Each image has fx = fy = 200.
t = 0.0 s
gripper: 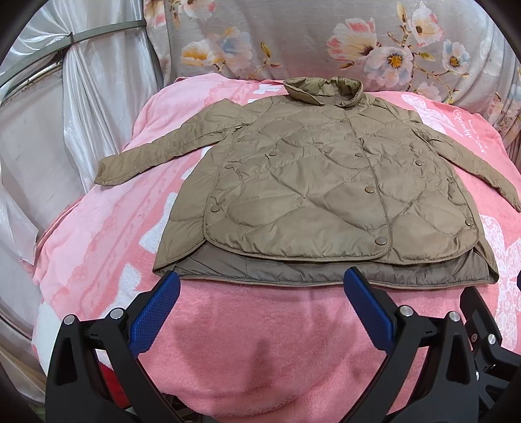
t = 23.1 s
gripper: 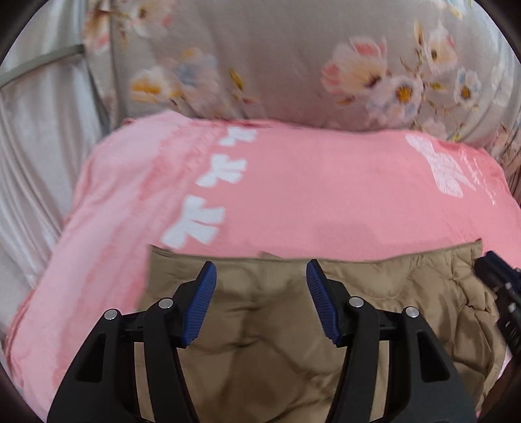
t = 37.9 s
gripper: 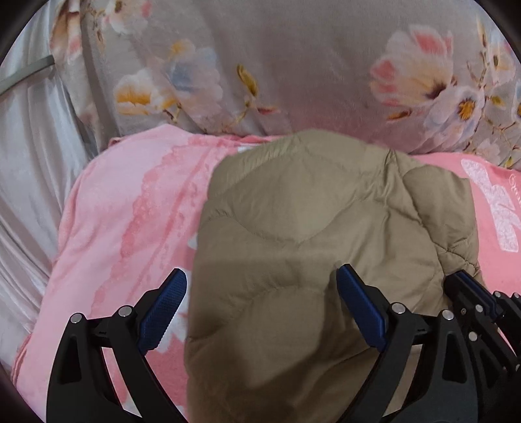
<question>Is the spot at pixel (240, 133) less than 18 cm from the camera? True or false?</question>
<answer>false</answer>
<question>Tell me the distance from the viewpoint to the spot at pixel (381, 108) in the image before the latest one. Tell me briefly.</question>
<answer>Depth: 44.4 cm.</answer>
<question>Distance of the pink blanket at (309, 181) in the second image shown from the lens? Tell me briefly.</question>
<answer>37.9 cm from the camera.</answer>
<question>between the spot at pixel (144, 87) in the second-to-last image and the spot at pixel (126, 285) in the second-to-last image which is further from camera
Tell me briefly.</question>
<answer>The more distant is the spot at pixel (144, 87) in the second-to-last image.</answer>
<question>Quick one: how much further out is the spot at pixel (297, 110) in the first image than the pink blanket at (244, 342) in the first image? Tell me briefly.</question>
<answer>The gap is 29.3 cm.</answer>
